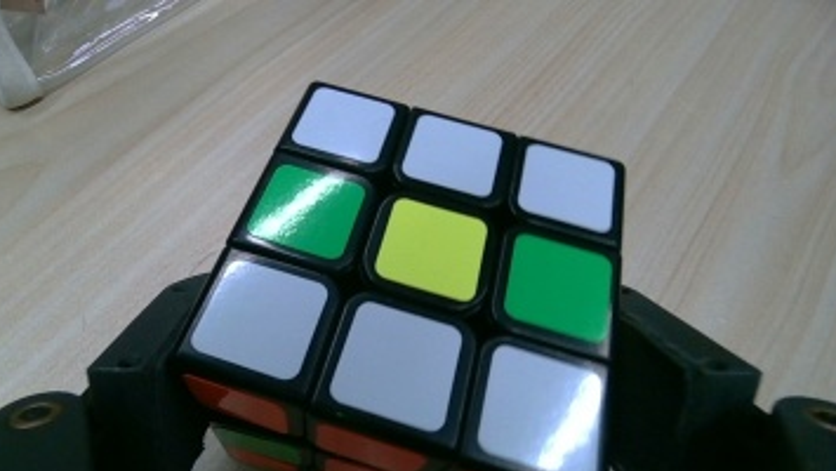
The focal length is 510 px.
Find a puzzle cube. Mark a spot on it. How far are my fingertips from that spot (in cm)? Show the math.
Where the fingertips would meet: at (395, 312), depth ≈ 11.2 cm
Puzzle cube: at (394, 347), depth ≈ 6.1 cm
Forward = object depth - fingertip depth = 6.1 - 11.2 = -5.1 cm
Right of the fingertips ≈ -0.5 cm
Down from the fingertips ≈ 0.1 cm
Total distance = sqrt(forward^2 + right^2 + down^2) = sqrt((-5.1)^2 + (-0.5)^2 + 0.1^2) = 5.1 cm
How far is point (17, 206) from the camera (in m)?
0.140
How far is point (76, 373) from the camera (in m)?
0.119
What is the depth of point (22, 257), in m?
0.132
